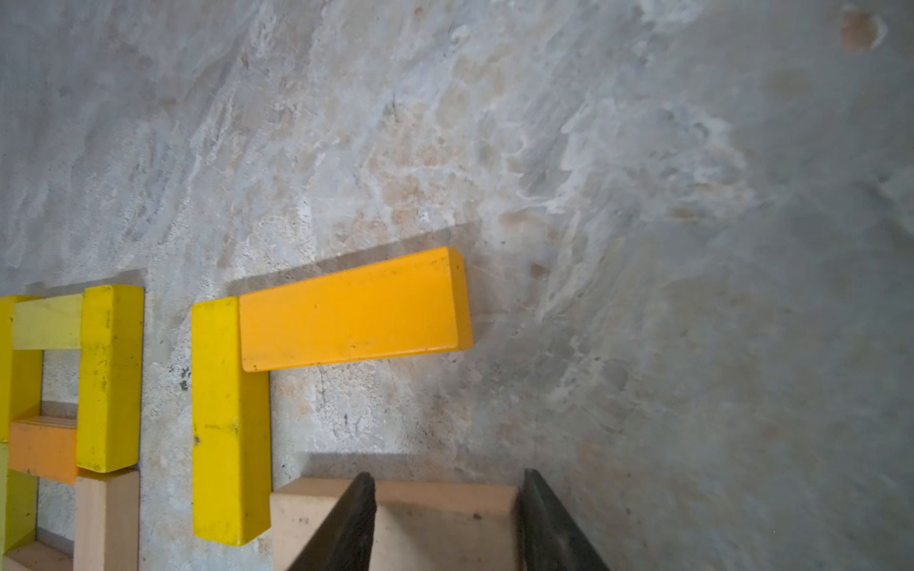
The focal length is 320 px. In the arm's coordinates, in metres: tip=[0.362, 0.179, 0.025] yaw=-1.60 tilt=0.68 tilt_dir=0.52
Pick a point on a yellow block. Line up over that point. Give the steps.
Yellow block: at (392, 308)
Spot straight below the gripper: (458, 471)
Error right in the picture ≈ -0.016 m
Error up in the picture ≈ 0.050 m
Picture right, in the arm's axes = (cos(yaw), sin(yaw)) = (cos(-1.60), sin(-1.60)) = (-0.029, -1.000)
Picture up, in the arm's axes = (-sin(yaw), cos(yaw)) = (1.000, -0.029)
Move = error right × picture right + error up × picture up = -0.016 × (-0.029, -1.000) + 0.050 × (1.000, -0.029) = (0.050, 0.015) m
Goal = tip + move = (0.362, 0.179) + (0.050, 0.015) = (0.412, 0.194) m
Length of the move = √(0.050² + 0.015²) = 0.052 m
Already lined up (within 0.02 m)? 0.052 ≥ 0.02, so no
